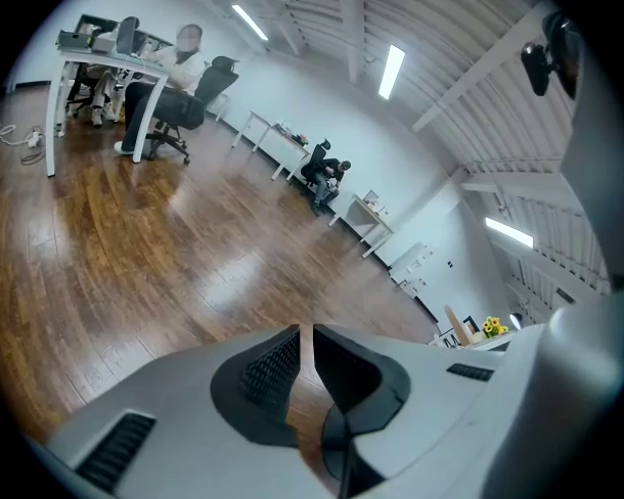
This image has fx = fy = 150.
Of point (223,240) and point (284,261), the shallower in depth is point (223,240).
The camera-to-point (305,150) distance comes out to 2.35m.
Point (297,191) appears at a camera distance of 2.88m.
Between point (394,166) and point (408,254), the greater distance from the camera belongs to point (408,254).
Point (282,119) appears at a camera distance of 2.90m.
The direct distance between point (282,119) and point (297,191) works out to 1.92m.
